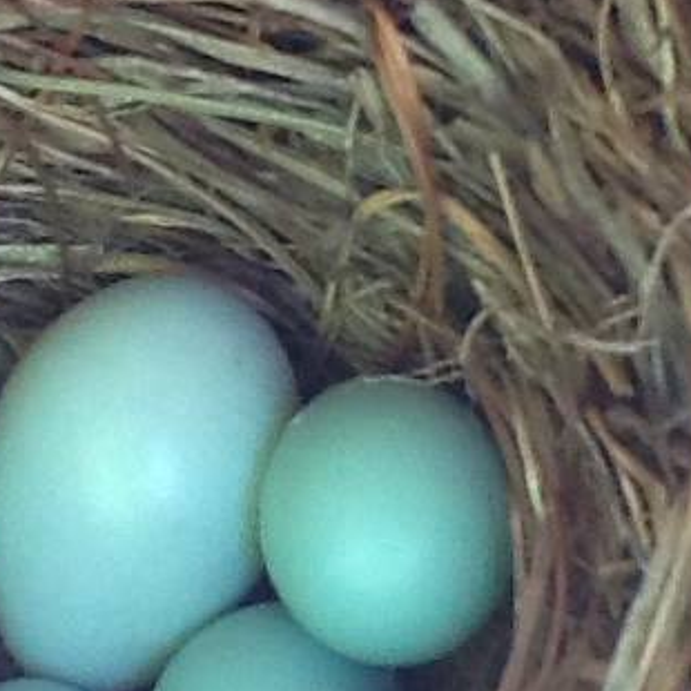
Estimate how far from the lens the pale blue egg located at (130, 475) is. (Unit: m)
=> About 0.23 m
